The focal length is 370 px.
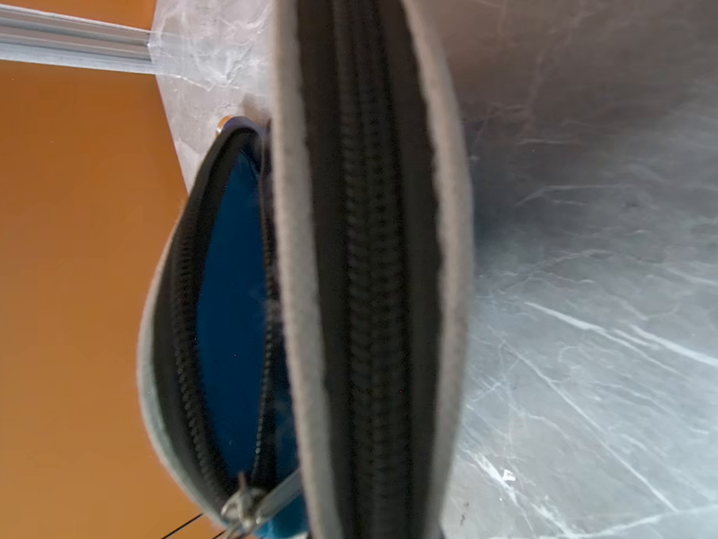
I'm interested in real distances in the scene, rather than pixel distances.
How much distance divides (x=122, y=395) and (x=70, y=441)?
0.201 feet

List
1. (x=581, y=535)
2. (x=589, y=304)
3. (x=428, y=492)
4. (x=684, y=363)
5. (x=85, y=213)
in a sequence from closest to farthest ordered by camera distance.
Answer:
1. (x=428, y=492)
2. (x=684, y=363)
3. (x=589, y=304)
4. (x=581, y=535)
5. (x=85, y=213)

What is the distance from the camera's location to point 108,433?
0.446 m

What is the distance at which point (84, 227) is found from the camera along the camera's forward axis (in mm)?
480

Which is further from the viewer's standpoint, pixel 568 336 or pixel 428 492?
pixel 568 336

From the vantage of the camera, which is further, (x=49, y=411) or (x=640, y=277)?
(x=49, y=411)

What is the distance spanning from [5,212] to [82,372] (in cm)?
19.3

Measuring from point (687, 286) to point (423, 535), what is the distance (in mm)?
120

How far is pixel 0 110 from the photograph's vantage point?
0.460 metres

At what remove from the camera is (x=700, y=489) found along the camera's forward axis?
4.92 inches

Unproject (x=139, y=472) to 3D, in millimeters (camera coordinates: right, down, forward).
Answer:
(-261, 227, 454)

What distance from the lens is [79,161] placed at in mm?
494

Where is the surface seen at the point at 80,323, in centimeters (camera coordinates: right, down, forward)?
(-33.1, 6.0, 45.4)

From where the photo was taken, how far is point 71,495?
41.9cm

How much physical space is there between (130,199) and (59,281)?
12.8 centimetres

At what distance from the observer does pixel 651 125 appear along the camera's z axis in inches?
4.57

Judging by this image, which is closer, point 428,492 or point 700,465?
point 428,492

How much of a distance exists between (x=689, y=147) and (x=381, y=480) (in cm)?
13.1

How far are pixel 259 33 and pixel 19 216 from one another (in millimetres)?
373

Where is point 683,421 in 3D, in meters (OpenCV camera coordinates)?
(0.116, 0.051, 0.125)

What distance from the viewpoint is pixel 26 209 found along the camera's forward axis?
1.486ft

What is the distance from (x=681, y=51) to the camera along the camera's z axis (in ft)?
0.350

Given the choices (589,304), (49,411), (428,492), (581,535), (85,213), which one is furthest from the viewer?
(85,213)
